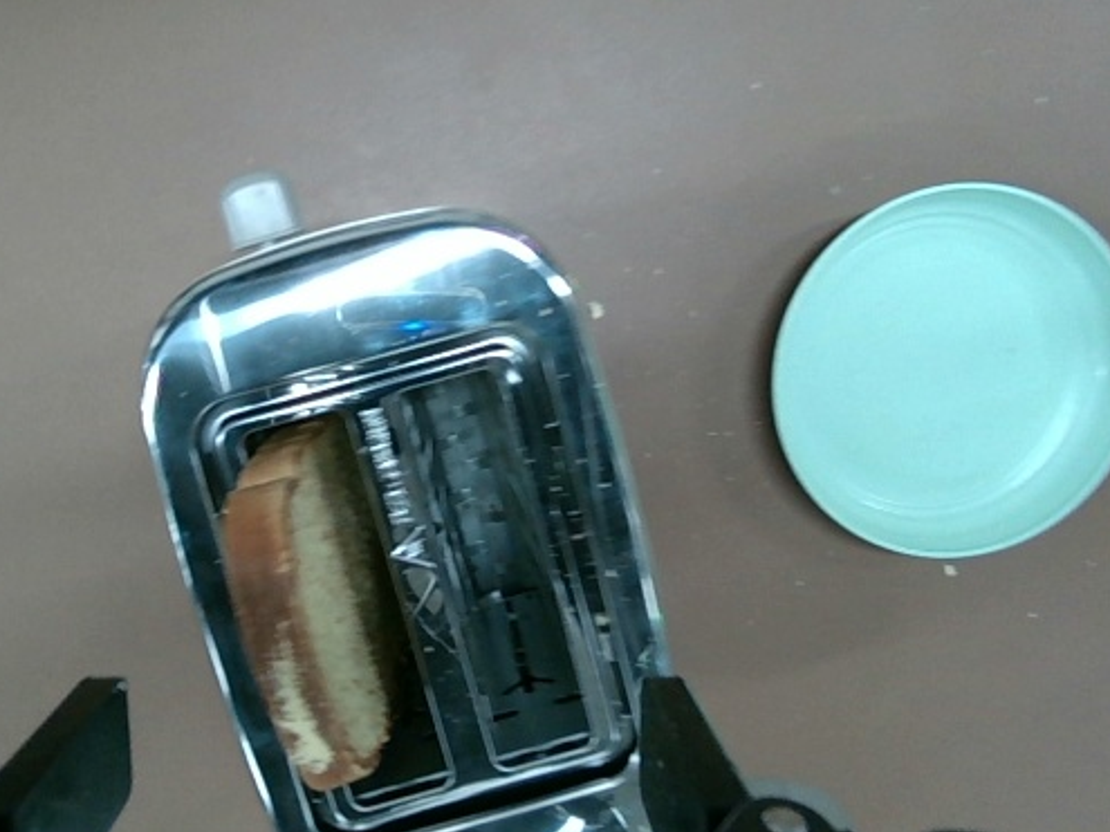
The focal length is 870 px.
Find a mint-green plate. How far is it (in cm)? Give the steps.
Location: (960, 355)
Opposite edges: (821, 507), (1096, 233)
Apparent size = √((1096 - 821)² + (507 - 233)²) = 388 px
Real size ≈ 19.9 cm
Distance = focal length × real size / apparent size = 870 × 19.9 / 388 = 44.6 cm
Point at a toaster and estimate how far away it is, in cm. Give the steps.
Location: (427, 328)
Opposite edges: (187, 584), (628, 479)
Apparent size = √((628 - 187)² + (584 - 479)²) = 453 px
Real size ≈ 15.2 cm
Distance = focal length × real size / apparent size = 870 × 15.2 / 453 = 29.2 cm
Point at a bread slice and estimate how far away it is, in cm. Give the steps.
Location: (308, 579)
Opposite edges: (269, 438), (361, 776)
Apparent size = √((361 - 269)² + (776 - 438)²) = 350 px
Real size ≈ 10.8 cm
Distance = focal length × real size / apparent size = 870 × 10.8 / 350 = 26.8 cm
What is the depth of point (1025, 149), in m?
0.466
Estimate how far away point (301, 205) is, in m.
0.455
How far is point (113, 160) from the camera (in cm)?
44.9
